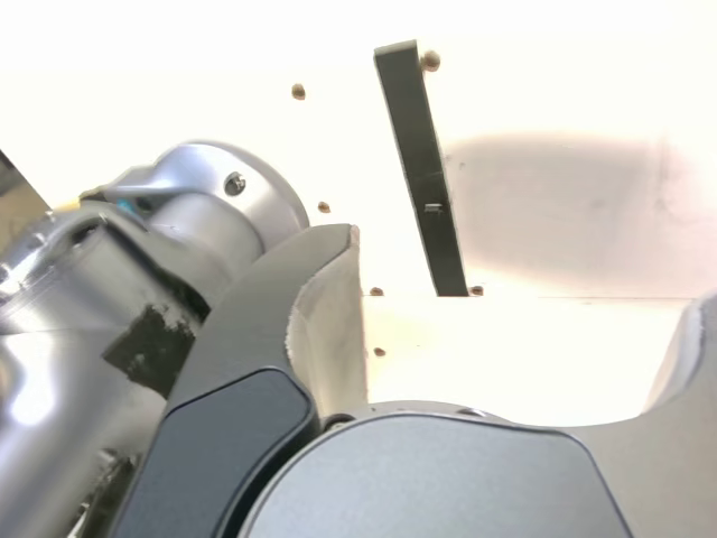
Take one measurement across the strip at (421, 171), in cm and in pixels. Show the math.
Physical size ≈ 1.9 cm
Edge pixels: (405, 175), (442, 167)
Apparent size = √((442 − 405)² + (175 − 167)²) = 38 px
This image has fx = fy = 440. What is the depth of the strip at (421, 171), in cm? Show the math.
Distance from the camera = focal length × physical size ÷ apparent size = 440 × 1.9 ÷ 38 = 22.0 cm
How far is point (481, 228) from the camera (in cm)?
23.2
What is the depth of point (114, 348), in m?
0.18
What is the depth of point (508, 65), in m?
0.17
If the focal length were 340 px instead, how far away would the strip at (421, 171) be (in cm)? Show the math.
Distance from the camera = focal length × physical size ÷ apparent size = 340 × 1.9 ÷ 38 = 17.0 cm
